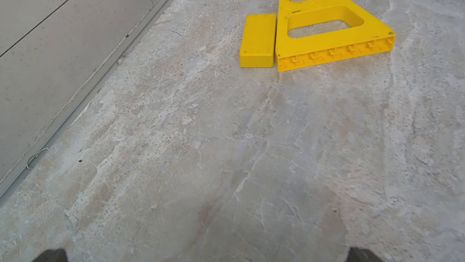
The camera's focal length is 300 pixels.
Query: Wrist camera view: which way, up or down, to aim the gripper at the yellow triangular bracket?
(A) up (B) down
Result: A
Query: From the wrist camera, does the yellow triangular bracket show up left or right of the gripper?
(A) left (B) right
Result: B
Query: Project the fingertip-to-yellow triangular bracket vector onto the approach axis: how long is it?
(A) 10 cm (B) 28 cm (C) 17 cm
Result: C
